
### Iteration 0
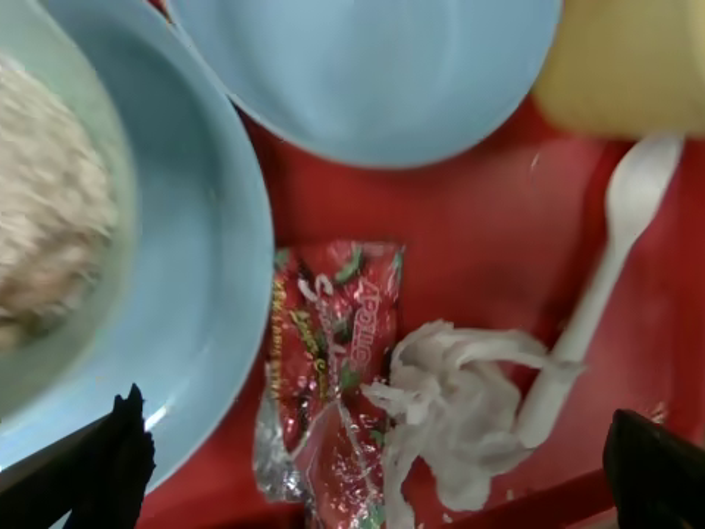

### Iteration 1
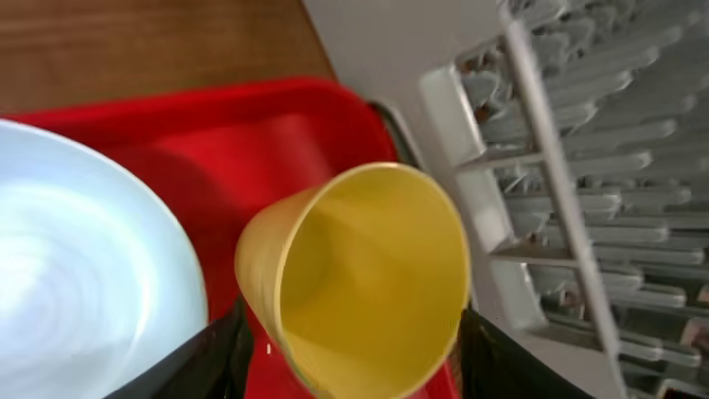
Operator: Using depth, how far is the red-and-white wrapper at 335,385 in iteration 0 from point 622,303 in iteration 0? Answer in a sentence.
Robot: The red-and-white wrapper at 335,385 in iteration 0 and point 622,303 in iteration 0 are 152 millimeters apart.
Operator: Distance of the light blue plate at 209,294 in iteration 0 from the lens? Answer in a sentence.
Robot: The range from the camera to the light blue plate at 209,294 in iteration 0 is 173 millimeters.

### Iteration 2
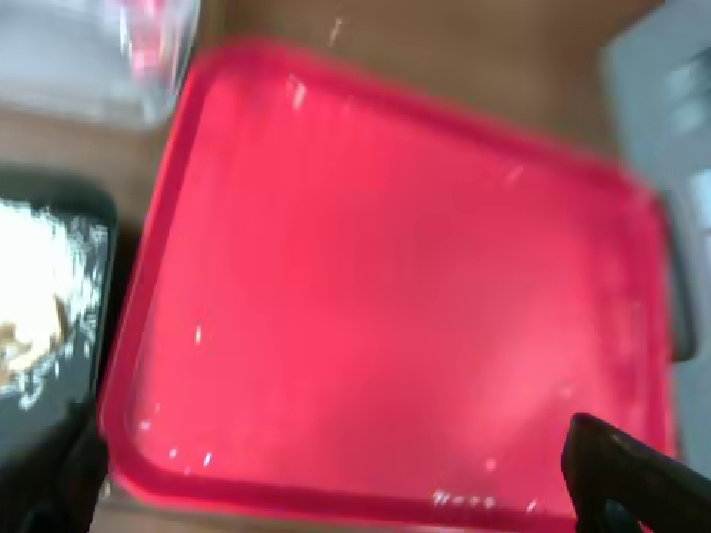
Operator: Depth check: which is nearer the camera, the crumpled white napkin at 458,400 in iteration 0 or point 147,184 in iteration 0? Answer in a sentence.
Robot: Between the crumpled white napkin at 458,400 in iteration 0 and point 147,184 in iteration 0, the one that comes first in depth is point 147,184 in iteration 0.
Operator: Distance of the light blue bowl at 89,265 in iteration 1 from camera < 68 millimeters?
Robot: no
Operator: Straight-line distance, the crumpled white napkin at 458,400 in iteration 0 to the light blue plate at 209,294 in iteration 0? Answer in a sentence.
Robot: Taking depth into account, the crumpled white napkin at 458,400 in iteration 0 and the light blue plate at 209,294 in iteration 0 are 109 millimeters apart.
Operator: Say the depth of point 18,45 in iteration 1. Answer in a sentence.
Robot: As far as I can tell, point 18,45 in iteration 1 is 134 millimeters from the camera.
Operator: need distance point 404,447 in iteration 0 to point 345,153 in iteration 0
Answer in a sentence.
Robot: The Euclidean distance from point 404,447 in iteration 0 to point 345,153 in iteration 0 measures 120 millimeters.
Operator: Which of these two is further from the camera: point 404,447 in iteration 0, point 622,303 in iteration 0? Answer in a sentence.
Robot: Seen from the camera, of point 404,447 in iteration 0 and point 622,303 in iteration 0 the further one is point 622,303 in iteration 0.
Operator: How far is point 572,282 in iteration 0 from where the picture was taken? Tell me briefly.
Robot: Point 572,282 in iteration 0 sits 221 millimeters from the camera.
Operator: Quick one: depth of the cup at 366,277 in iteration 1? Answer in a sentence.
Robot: The camera is separated from the cup at 366,277 in iteration 1 by 161 millimeters.
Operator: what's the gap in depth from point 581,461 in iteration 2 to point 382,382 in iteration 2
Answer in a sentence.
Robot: The front-to-back separation from point 581,461 in iteration 2 back to point 382,382 in iteration 2 is 232 millimeters.
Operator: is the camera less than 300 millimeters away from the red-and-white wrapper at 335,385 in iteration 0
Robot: yes
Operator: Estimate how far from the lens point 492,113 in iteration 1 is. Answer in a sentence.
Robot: Point 492,113 in iteration 1 appears at a camera distance of 256 millimeters.
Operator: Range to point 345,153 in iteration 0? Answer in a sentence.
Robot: The distance between the lens and point 345,153 in iteration 0 is 174 millimeters.
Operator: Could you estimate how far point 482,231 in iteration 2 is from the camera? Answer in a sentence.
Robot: The estimated depth of point 482,231 in iteration 2 from the camera is 376 millimeters.
